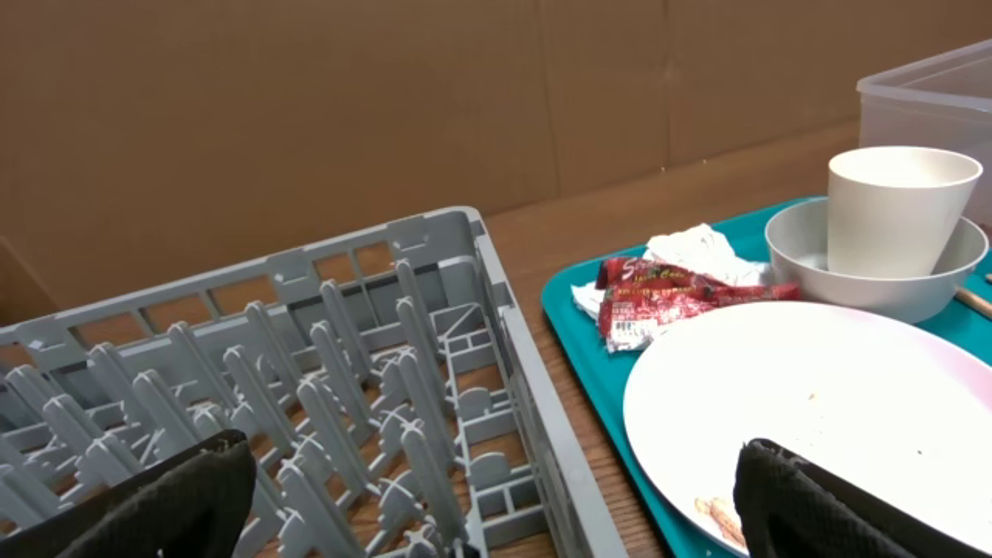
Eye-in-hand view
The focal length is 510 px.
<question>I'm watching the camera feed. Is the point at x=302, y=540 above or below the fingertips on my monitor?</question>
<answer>below</answer>
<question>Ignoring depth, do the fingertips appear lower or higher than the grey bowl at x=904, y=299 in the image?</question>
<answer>lower</answer>
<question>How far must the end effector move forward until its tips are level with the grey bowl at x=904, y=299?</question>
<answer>190 mm</answer>
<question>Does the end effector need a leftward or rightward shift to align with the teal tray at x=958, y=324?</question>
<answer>right</answer>
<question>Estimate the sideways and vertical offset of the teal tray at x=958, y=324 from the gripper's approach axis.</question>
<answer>287 mm right, 89 mm down</answer>
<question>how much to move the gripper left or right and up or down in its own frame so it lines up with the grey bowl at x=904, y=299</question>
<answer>242 mm right, 68 mm down</answer>
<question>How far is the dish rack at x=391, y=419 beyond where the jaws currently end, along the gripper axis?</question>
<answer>172 mm</answer>
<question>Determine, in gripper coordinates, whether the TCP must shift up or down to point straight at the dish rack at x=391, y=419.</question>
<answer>down</answer>
